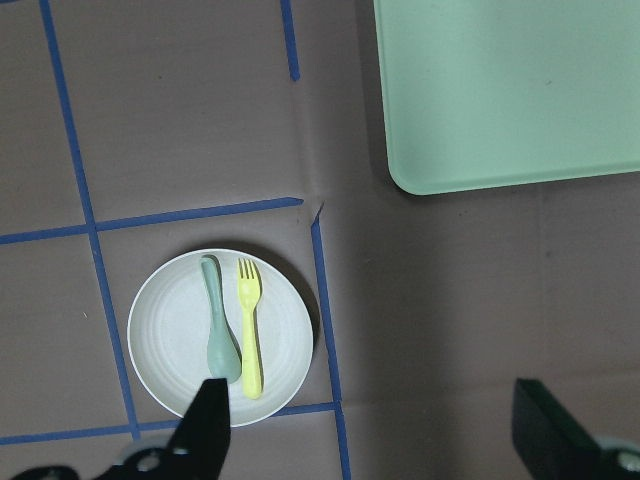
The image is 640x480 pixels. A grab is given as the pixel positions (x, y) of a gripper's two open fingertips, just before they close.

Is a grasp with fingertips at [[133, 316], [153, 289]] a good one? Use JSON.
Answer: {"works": false, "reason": "too_narrow"}

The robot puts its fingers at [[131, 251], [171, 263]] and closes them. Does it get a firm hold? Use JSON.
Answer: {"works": false, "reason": "finger_hits_object"}

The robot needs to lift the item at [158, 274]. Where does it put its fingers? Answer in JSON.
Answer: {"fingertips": [[124, 289], [176, 300]]}

